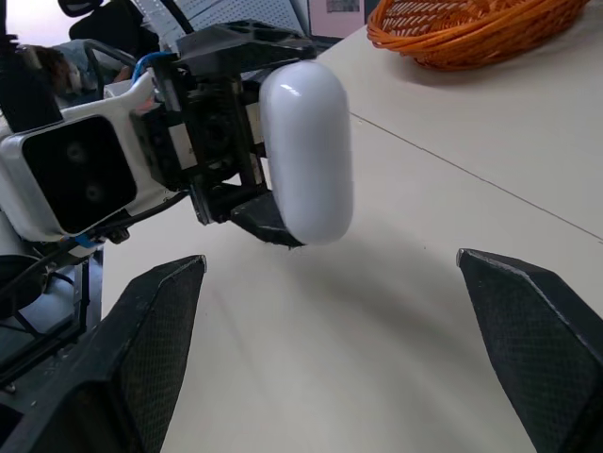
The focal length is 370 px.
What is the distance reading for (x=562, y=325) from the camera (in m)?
0.063

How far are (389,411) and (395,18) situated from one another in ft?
1.666

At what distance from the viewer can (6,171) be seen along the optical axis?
12.5 cm

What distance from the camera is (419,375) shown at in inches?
9.04

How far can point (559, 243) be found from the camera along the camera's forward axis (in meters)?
0.249

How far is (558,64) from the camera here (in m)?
0.371

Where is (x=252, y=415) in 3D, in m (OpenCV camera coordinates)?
(-0.036, 0.132, 0.259)

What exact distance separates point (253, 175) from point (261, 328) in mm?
173

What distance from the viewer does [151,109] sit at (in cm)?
14.5

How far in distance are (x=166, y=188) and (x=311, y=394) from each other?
17.2 cm

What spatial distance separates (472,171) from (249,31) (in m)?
0.262

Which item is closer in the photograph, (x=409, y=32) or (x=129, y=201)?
(x=129, y=201)

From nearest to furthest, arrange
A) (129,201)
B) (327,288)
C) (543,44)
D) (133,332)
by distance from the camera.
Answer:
(133,332)
(129,201)
(327,288)
(543,44)

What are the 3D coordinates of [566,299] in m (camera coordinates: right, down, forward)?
(0.048, 0.013, 0.067)

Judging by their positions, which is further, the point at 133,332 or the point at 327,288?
the point at 327,288

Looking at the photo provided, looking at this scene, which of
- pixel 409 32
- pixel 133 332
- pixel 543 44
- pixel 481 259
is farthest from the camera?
pixel 409 32

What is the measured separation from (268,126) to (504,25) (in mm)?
351

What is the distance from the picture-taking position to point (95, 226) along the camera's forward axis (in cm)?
15.6

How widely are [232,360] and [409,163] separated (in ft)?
0.816

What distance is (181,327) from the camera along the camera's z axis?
8.2cm

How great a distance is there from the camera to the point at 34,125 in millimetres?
135

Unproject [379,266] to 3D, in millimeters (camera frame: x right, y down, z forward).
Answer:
(61, 30, 300)

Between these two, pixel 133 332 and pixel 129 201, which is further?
pixel 129 201
